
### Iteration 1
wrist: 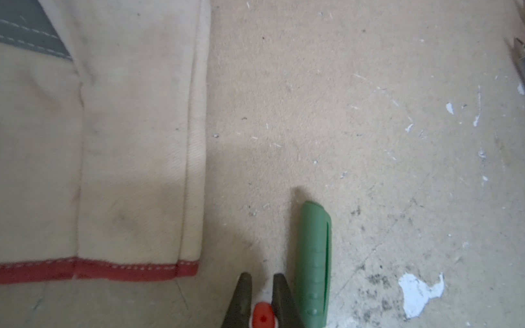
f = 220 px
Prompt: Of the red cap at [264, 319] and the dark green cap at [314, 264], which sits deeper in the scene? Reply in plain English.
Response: The dark green cap is farther.

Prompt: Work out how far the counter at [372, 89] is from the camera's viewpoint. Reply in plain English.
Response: 13.4 cm from the camera.

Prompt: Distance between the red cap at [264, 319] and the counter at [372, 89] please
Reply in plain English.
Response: 12.9 cm or so.


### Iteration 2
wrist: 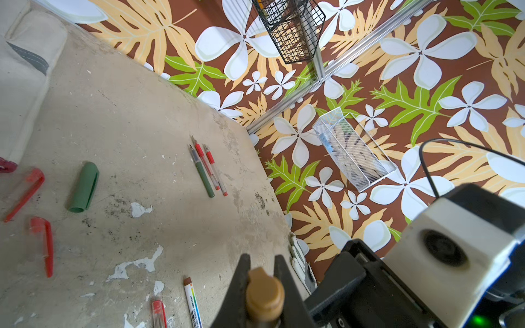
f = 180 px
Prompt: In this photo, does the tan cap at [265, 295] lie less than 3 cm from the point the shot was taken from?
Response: no

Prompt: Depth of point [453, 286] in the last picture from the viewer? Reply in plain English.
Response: Roughly 10.3 cm from the viewpoint.

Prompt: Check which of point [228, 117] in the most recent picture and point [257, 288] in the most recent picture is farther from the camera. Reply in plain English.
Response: It's point [228, 117] in the most recent picture.

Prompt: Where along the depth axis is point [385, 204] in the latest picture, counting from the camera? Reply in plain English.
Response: Close to 63.3 cm.

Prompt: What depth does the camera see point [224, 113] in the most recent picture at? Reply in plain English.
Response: Estimated at 75.3 cm.

